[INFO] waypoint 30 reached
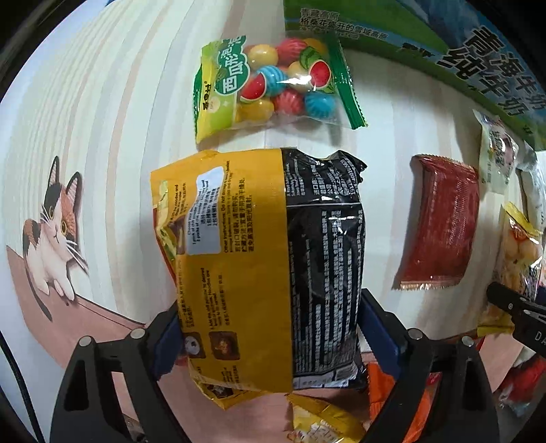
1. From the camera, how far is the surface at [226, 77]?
9.4 cm.
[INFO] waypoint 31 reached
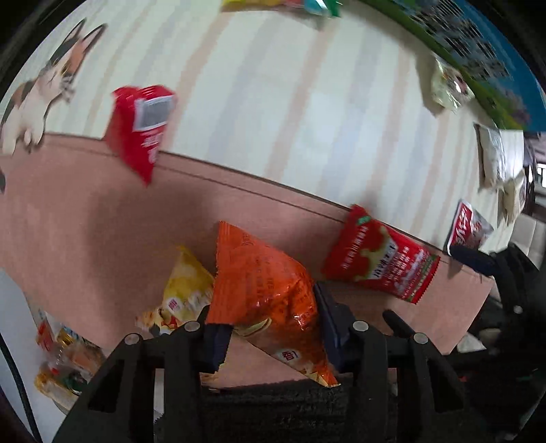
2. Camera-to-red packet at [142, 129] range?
10.6 cm.
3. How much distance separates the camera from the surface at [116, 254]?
15.2 cm.
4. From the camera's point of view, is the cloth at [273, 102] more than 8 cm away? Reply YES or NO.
YES.
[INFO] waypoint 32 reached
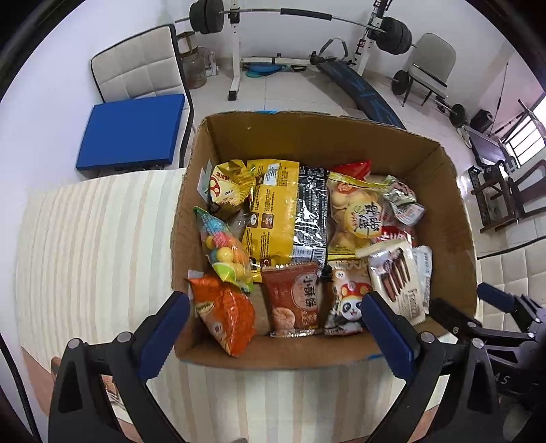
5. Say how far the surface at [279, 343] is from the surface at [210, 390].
13.3 cm.
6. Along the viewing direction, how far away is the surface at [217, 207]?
22.5 cm.
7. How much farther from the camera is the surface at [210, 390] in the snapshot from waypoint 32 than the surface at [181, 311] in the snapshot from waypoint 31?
6.5 cm.
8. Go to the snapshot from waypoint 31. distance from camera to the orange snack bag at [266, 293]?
8.3 cm.
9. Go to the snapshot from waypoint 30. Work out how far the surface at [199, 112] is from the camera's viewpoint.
10.8 cm.
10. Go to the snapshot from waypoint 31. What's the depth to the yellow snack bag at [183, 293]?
14.9 cm.
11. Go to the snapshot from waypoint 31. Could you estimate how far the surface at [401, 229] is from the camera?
17.9 cm.
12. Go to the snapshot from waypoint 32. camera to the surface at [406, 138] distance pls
22.4 cm.
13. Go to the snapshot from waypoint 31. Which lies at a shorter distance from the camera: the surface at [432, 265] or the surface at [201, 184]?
The surface at [201, 184].
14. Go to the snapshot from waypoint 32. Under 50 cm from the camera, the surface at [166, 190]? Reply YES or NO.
YES.
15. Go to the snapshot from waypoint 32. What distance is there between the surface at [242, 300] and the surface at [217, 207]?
10.3 cm.
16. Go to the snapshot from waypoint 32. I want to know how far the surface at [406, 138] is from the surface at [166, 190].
36.3 cm.
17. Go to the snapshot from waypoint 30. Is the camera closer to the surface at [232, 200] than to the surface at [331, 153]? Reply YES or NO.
YES.
